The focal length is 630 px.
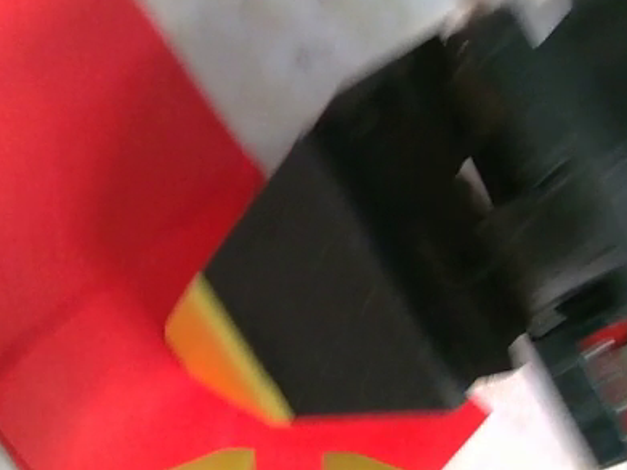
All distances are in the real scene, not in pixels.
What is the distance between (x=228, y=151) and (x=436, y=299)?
3.39 inches

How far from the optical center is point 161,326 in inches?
6.16

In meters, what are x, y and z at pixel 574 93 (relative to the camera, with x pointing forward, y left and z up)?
(0.093, -0.038, 0.020)

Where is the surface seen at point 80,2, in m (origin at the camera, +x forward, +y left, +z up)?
(0.164, 0.061, 0.061)

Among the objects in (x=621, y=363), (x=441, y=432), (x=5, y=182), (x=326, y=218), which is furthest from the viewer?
(x=441, y=432)

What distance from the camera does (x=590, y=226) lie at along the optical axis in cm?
8.8

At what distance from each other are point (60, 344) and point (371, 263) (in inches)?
3.09

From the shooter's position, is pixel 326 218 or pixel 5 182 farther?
pixel 5 182

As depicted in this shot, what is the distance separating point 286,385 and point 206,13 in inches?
4.55

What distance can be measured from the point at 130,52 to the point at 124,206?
4.3 cm

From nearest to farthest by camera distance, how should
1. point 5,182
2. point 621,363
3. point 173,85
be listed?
point 621,363, point 5,182, point 173,85

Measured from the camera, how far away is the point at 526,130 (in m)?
0.093

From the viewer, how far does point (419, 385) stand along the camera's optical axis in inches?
4.51

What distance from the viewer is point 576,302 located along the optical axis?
0.091 metres

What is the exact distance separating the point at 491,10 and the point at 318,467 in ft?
0.403

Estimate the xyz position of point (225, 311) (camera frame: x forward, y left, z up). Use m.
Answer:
(0.121, 0.017, -0.015)

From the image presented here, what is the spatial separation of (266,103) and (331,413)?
0.101 m

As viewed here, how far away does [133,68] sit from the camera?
168mm

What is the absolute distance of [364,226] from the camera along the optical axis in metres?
0.111

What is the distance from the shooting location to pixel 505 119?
0.096 m

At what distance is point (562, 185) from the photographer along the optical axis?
89 millimetres

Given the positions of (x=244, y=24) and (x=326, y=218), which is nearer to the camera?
(x=326, y=218)

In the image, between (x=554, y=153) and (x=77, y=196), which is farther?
(x=77, y=196)
